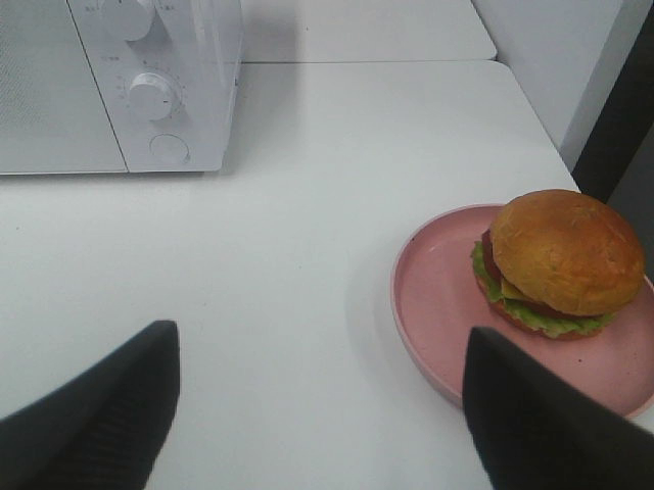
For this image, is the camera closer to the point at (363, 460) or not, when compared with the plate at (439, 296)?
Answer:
yes
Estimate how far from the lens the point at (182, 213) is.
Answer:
It's roughly 49.4 centimeters from the lens.
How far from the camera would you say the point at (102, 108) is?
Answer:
It's 45.2 centimeters away.
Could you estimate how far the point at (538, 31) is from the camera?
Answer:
I'd say 60.0 centimeters.
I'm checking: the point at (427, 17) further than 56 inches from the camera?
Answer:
no
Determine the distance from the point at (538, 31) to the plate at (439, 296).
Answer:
It's about 37.3 centimeters.
